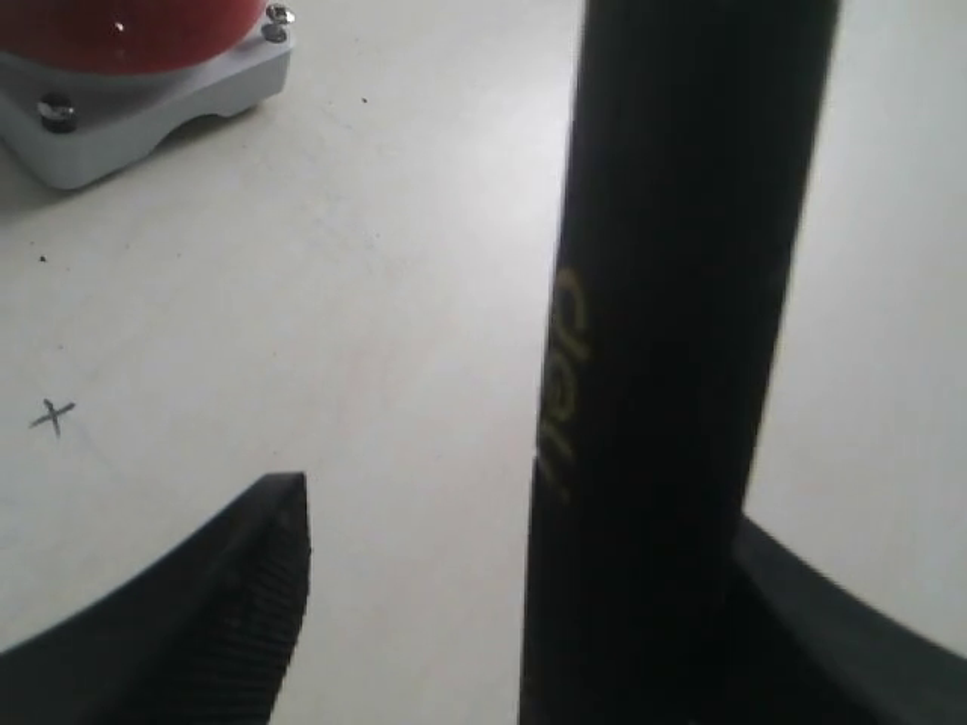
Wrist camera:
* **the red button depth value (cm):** 18.0
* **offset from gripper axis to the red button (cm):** left 9.5; up 7.4
